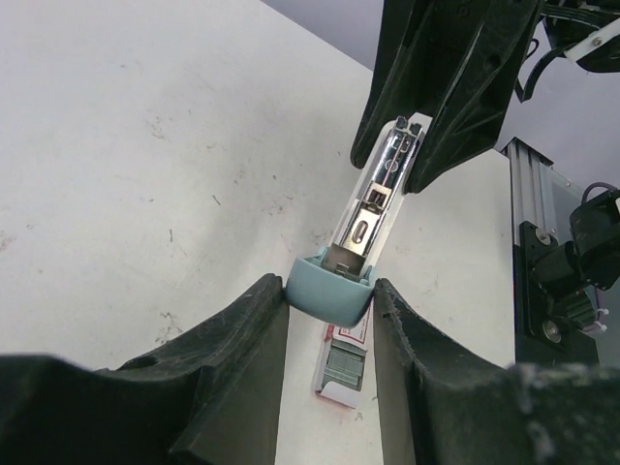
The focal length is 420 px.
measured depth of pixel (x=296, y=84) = 569 mm
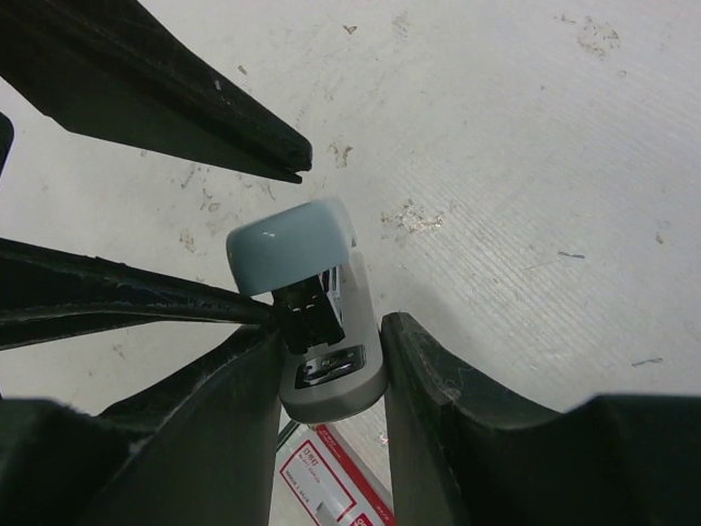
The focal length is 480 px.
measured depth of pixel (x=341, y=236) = 115 mm
